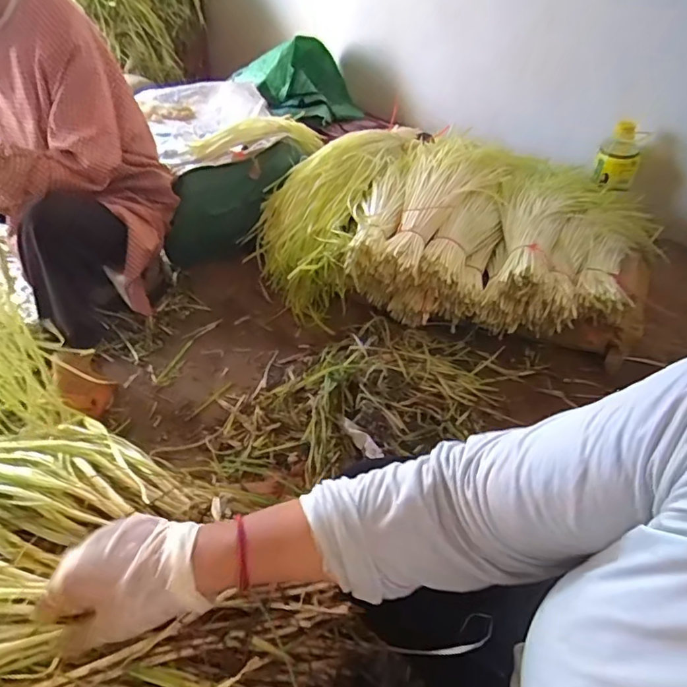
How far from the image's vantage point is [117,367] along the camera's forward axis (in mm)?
1162

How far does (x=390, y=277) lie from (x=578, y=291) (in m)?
0.371

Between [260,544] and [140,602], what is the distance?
0.087 m

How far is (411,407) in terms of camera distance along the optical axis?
101.5 centimetres

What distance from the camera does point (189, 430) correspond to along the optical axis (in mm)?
1021

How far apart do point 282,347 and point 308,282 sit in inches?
6.57

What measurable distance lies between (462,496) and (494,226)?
930 millimetres

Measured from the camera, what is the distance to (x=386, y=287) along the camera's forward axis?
1.096m

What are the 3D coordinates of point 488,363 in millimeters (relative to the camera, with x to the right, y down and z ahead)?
(309, 43, 1085)

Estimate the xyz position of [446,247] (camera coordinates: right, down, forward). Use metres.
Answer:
(0.214, -0.200, 1.068)

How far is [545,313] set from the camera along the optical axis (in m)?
0.988

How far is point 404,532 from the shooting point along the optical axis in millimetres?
368

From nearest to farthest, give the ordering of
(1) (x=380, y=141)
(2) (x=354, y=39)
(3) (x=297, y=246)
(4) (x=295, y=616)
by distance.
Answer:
1. (4) (x=295, y=616)
2. (3) (x=297, y=246)
3. (1) (x=380, y=141)
4. (2) (x=354, y=39)

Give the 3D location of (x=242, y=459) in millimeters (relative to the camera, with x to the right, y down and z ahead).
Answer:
(-189, 219, 961)

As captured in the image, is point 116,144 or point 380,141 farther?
point 380,141

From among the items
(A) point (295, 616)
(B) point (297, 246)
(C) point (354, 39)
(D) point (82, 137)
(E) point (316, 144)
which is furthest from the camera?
(C) point (354, 39)

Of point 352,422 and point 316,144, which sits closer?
point 352,422

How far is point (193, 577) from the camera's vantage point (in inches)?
14.12

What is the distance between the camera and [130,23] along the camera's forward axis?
6.618 ft

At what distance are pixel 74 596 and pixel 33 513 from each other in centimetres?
17.5

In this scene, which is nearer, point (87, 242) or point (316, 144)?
point (87, 242)

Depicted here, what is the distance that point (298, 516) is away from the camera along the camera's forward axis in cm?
38.7

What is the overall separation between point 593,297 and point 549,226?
0.645ft
